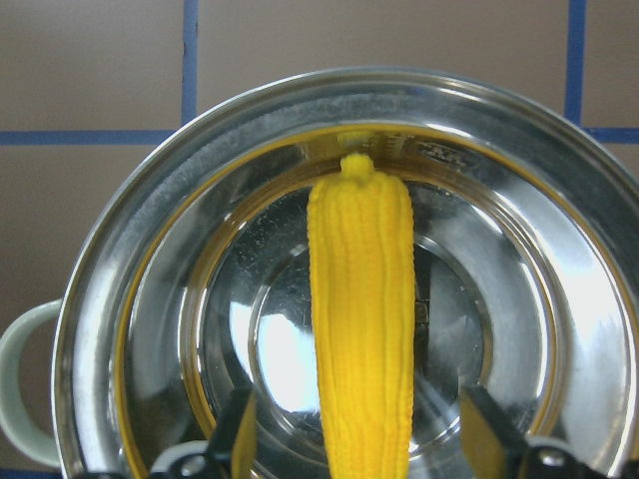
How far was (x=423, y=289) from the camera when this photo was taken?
26.1 cm

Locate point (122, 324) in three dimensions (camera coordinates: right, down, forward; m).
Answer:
(-0.080, 0.034, 0.187)

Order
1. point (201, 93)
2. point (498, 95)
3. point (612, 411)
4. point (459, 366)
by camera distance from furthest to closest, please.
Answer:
point (201, 93), point (459, 366), point (612, 411), point (498, 95)

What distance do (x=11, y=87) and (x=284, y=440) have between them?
0.980 feet

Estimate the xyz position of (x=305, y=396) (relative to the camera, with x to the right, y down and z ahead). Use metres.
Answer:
(-0.009, 0.089, 0.266)

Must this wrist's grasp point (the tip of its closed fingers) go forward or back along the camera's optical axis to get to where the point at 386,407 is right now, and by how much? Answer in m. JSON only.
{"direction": "forward", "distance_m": 0.041}

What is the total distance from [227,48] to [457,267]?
0.663 feet

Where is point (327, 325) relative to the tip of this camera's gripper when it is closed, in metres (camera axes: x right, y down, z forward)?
(-0.009, -0.020, 0.044)

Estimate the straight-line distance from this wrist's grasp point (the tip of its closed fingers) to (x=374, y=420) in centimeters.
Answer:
4.8

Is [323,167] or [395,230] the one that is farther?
[323,167]

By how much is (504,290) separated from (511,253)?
23 mm

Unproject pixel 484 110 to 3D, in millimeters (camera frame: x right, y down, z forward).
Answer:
(59, -47, 166)

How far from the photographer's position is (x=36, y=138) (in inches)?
12.53

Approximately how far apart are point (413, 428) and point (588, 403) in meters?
0.094

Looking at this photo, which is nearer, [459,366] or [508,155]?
[508,155]

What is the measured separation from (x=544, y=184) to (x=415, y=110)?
0.054 m

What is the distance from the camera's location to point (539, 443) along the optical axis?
0.120m

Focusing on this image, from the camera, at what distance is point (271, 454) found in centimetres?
25.8

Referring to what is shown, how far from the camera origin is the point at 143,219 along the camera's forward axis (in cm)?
18.2

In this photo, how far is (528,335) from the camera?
23.4cm

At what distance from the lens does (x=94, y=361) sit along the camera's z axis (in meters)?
0.180

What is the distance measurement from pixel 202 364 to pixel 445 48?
0.778 ft

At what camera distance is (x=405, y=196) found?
7.98 inches

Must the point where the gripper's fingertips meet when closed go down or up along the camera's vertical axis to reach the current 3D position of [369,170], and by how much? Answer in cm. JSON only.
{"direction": "up", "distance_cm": 8.9}

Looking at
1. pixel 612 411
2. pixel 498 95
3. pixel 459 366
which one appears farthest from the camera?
pixel 459 366

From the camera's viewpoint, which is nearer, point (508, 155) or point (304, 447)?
point (508, 155)

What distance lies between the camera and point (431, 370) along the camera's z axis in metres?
0.258
